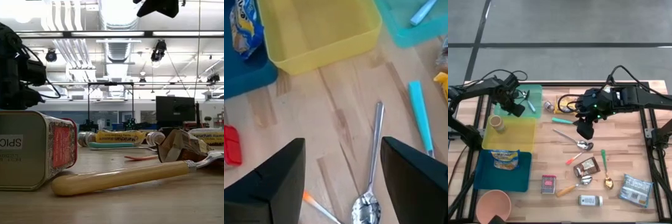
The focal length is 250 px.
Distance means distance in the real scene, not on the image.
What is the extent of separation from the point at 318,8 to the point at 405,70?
21.1 centimetres

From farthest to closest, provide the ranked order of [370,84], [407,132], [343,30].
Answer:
[343,30] → [370,84] → [407,132]

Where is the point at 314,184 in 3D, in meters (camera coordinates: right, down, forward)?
(-0.034, 0.112, 0.383)

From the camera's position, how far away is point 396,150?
0.316 ft

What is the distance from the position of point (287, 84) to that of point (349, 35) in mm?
142

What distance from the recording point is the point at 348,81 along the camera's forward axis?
425mm

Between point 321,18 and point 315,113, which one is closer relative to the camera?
point 315,113

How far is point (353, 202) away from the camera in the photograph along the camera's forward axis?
1.206ft

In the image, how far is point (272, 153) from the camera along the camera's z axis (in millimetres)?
406

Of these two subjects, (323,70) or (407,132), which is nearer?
(407,132)

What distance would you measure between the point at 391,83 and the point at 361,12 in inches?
6.04

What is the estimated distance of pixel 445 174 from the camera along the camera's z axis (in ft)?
0.244

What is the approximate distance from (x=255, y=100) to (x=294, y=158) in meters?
0.381

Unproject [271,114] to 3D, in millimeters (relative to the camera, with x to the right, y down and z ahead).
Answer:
(-113, 3, 427)

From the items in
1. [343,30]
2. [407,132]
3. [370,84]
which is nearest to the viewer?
[407,132]

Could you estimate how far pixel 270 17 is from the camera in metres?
0.486

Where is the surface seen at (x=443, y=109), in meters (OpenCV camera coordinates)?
(0.166, -0.003, 0.388)

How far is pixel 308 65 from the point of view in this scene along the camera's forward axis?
41.4 cm

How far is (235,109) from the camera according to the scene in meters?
0.439

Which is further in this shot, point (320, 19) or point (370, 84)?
point (320, 19)

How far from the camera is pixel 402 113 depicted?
1.298ft

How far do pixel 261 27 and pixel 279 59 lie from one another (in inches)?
2.68

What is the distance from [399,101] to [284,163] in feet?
1.136
